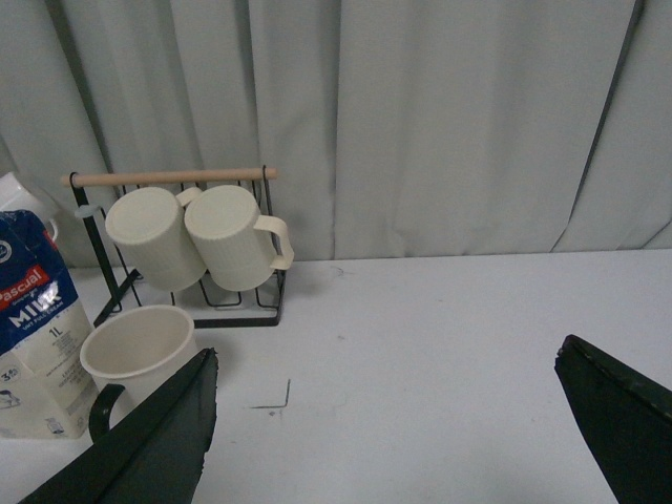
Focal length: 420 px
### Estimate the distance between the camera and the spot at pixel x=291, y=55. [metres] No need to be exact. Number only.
0.46

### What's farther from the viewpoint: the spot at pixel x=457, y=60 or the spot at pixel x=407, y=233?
spot at pixel x=407, y=233

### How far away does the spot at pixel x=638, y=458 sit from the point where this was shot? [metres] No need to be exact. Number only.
0.08

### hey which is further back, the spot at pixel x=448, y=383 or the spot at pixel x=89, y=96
spot at pixel x=89, y=96

